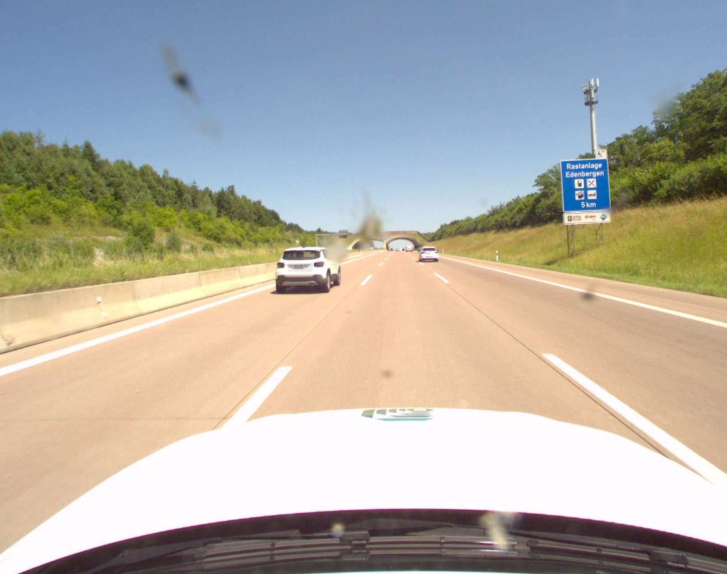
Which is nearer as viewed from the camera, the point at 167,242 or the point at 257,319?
the point at 257,319

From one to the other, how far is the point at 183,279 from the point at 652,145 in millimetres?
79441

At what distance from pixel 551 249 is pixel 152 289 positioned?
33645mm

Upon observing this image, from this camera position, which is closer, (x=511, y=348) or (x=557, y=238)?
(x=511, y=348)

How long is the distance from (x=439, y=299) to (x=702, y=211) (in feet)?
68.0

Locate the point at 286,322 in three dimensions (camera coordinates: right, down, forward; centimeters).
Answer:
(-154, 69, 923)

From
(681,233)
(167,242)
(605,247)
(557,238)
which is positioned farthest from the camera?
(167,242)

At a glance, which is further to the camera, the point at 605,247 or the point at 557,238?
the point at 557,238

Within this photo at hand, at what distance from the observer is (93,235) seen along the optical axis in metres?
56.0

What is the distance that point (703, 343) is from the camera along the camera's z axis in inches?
246

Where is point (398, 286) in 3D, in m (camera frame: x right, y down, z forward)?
(1.40, -0.07, 16.68)

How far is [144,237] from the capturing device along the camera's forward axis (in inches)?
2330

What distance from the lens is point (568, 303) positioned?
10770mm

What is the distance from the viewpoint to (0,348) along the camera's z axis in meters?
7.16

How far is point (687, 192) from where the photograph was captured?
28.7 m

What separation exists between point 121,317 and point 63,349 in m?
2.70

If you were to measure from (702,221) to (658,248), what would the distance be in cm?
236

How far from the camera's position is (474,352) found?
245 inches

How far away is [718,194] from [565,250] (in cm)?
1038

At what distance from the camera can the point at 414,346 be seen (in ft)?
22.2

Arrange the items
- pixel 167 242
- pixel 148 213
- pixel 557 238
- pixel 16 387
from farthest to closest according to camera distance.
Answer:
pixel 148 213 > pixel 167 242 > pixel 557 238 > pixel 16 387

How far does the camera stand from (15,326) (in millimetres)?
7577

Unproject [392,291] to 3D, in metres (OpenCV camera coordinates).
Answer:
(1.02, 0.12, 14.64)
